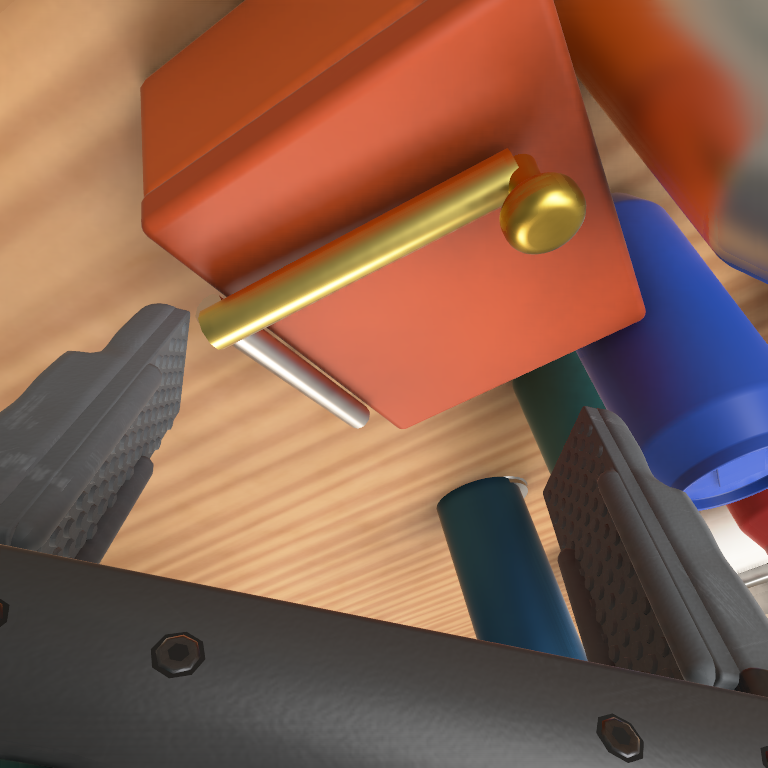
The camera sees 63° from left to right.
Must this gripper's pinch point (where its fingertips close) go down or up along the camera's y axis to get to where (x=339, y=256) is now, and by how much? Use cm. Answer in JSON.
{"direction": "up", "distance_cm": 3.3}

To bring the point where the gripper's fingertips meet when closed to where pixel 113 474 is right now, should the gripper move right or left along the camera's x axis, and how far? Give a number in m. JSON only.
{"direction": "left", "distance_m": 0.048}

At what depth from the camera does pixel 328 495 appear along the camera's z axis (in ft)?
1.25

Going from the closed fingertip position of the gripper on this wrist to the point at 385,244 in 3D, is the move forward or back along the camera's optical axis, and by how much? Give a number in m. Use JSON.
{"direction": "back", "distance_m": 0.025}

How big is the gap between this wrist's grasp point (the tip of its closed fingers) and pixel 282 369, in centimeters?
3.0

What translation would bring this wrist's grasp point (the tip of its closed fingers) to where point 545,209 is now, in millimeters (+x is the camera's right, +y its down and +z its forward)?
(30, -37, -41)

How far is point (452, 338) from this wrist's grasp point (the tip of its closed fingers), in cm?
3.9

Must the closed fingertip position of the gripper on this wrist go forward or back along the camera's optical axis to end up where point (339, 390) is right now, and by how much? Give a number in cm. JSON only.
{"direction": "forward", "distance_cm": 3.2}

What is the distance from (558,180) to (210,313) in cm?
7.7

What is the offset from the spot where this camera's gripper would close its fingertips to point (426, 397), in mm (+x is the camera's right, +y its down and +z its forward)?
(15, -1, 50)

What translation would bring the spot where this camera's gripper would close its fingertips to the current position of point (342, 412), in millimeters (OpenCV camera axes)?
(-11, 3, 36)

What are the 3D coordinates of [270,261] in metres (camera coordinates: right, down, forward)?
(-0.026, -0.028, 0.141)

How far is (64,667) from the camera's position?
0.175ft

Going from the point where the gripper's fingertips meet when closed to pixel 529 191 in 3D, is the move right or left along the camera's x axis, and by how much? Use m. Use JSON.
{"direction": "right", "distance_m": 0.028}

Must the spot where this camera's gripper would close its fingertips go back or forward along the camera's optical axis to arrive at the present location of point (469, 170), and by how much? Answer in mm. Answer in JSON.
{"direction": "back", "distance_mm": 27}

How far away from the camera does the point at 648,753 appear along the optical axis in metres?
0.06

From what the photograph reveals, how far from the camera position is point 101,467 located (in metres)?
0.10

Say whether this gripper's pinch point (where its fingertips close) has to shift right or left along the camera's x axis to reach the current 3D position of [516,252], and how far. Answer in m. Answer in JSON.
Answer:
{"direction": "right", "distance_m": 0.034}
